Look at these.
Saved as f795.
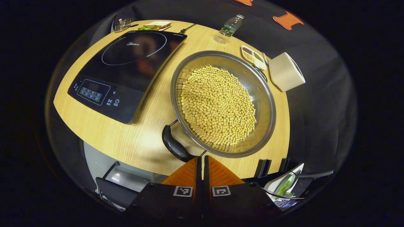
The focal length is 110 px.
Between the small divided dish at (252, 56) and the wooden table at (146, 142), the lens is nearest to the wooden table.
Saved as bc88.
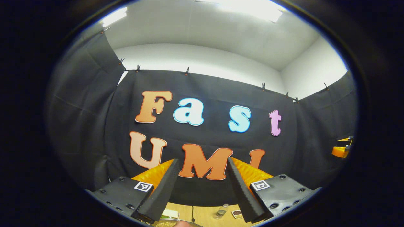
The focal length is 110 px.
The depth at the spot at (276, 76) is 130 cm.
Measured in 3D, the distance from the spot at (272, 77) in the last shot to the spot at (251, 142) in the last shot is 136 cm.
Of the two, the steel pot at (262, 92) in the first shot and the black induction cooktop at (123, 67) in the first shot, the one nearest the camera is the black induction cooktop.
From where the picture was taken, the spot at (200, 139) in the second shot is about 60 cm away.
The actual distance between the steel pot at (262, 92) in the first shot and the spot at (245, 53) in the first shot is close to 31 cm.
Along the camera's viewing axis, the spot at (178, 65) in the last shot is 104 cm out.
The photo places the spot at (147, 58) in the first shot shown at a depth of 19 cm.
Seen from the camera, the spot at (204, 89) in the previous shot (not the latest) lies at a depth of 25 cm.
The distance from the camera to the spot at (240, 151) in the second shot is 59 cm.
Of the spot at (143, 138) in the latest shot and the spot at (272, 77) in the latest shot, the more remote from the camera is the spot at (272, 77) in the latest shot.
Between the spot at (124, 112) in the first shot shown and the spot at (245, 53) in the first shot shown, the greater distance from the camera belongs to the spot at (245, 53) in the first shot shown.
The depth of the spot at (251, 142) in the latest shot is 61 cm.
